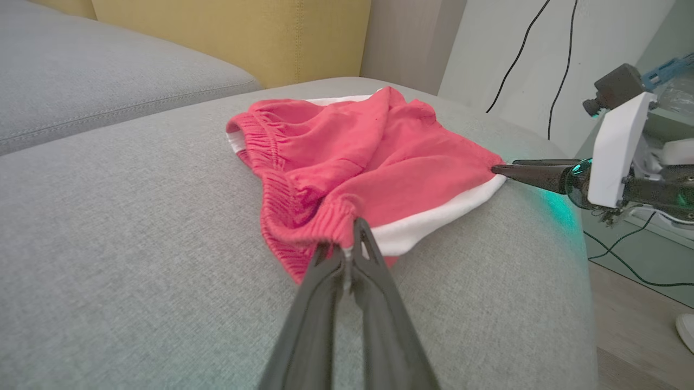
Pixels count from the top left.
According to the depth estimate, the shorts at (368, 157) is 207 millimetres from the camera.
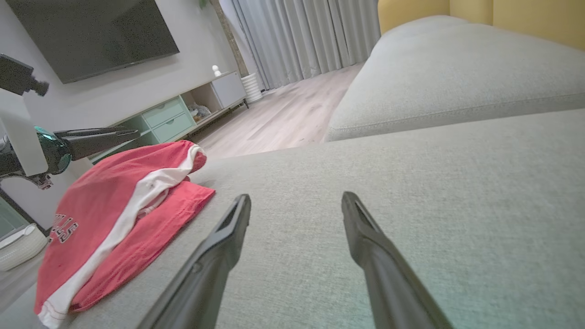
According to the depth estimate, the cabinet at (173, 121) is 2067 millimetres from the camera.
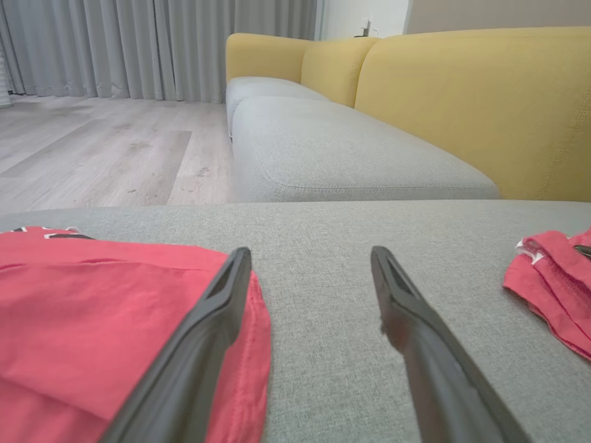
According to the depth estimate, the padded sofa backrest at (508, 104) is 683 millimetres from the camera.
